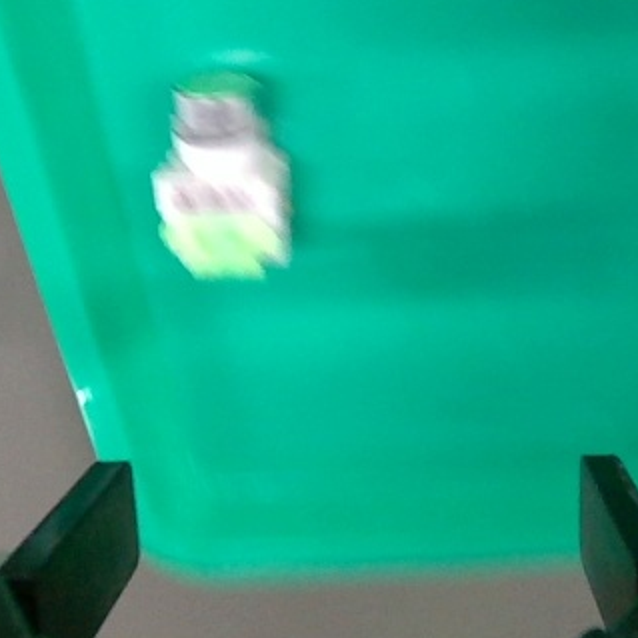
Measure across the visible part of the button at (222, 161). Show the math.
Actual size: about 6.7 cm
Endpoints: (222, 73), (222, 279)
Size in pixels = 279 - 73 = 206 px
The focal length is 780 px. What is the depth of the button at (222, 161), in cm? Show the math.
Depth = focal length * actual size / size in pixels = 780 * 6.7 / 206 = 25.4 cm
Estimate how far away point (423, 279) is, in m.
0.289
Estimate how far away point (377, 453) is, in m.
0.328
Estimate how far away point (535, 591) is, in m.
0.370
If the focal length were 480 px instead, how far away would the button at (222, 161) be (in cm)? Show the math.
Depth = focal length * actual size / size in pixels = 480 * 6.7 / 206 = 15.6 cm
